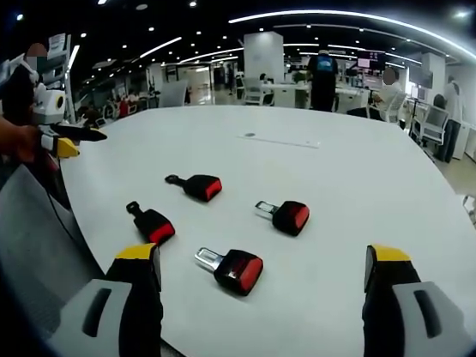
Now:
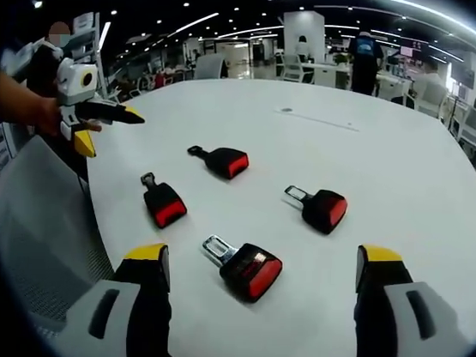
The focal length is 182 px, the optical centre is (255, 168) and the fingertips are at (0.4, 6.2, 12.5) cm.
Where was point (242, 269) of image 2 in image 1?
[231, 269]
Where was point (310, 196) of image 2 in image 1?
[277, 207]
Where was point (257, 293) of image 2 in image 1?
[247, 286]
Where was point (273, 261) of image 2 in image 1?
[255, 260]
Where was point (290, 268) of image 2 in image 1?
[269, 265]
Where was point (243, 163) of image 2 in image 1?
[217, 187]
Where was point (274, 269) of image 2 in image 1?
[257, 266]
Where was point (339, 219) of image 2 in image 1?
[303, 222]
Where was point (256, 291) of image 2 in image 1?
[247, 285]
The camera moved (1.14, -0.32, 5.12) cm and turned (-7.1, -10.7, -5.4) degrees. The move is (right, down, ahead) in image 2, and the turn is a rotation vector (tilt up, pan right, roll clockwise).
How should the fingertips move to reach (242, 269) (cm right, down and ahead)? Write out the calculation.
Same point in image 1: (231, 269)
Lens distortion: large, but it has little effect on this depth
With the camera's turn undone = (231, 269) rotated by (7.1, 10.7, 5.4) degrees = (258, 239)
Shift in y = 239 - 269 = -30 px
Pixels from centre = 239 - 168 = 71 px
Depth = (focal length * move down - pixels from centre * move ahead) / shift = (182 * (-0.32) - 71 * 5.12) / (-30) = (-58.24 - 363.52) / (-30) = -421.76 / (-30) = 14.1 cm
Right of the camera: about -1.2 cm
Down from the camera: about 8.8 cm
Offset = (right, down, depth) - fingertips = (-1.2, 8.8, 14.1) - (0.4, 6.2, 12.5) = (-1.6, 2.6, 1.6) cm
If I closed now, would that point be between the fingertips? no
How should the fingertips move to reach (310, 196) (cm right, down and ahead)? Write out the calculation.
Same point in image 1: (277, 207)
Lens distortion: small
With the camera's turn undone = (277, 207) rotated by (7.1, 10.7, 5.4) degrees = (309, 188)
Shift in y = 188 - 196 = -8 px, too small to triangulate
Depth by eye: about 23.9 cm
Right of the camera: about 7.4 cm
Down from the camera: about 3.8 cm
Offset = (right, down, depth) - fingertips = (7.4, 3.8, 23.9) - (0.4, 6.2, 12.5) = (7.0, -2.4, 11.4) cm
If I closed now, would that point be between the fingertips? no
